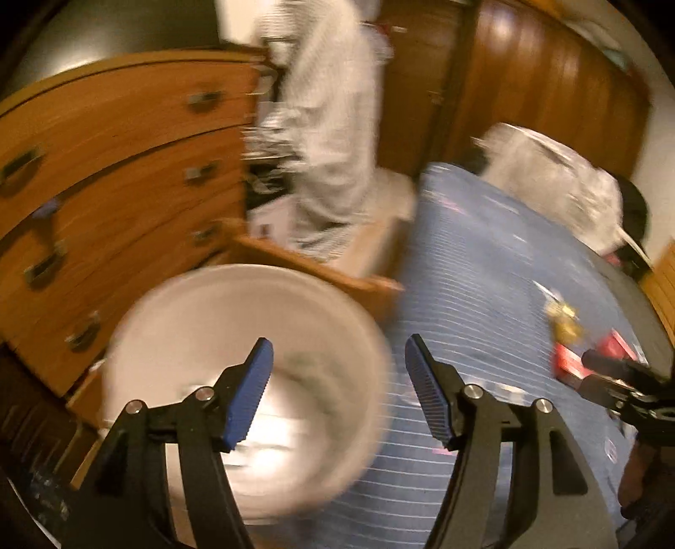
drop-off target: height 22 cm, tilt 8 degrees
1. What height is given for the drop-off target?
22 cm
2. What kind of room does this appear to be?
It appears to be a bedroom.
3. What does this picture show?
A two-fingered gripper is in front of a round white container beside a bed with a blue striped cover, with a wooden chest of drawers on the left.
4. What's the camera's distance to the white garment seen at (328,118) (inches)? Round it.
40
